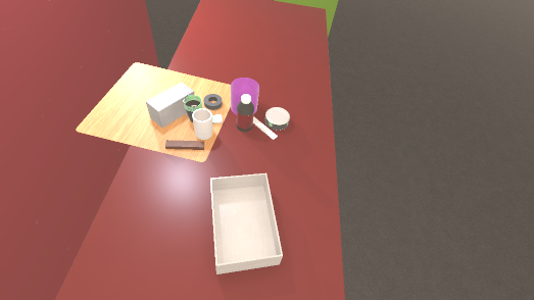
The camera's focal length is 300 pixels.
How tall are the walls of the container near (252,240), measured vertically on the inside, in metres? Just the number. 0.060
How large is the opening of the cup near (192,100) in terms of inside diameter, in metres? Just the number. 0.054
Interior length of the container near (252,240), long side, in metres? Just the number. 0.229
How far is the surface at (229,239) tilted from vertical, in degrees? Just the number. 90
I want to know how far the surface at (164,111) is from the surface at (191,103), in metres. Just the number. 0.092
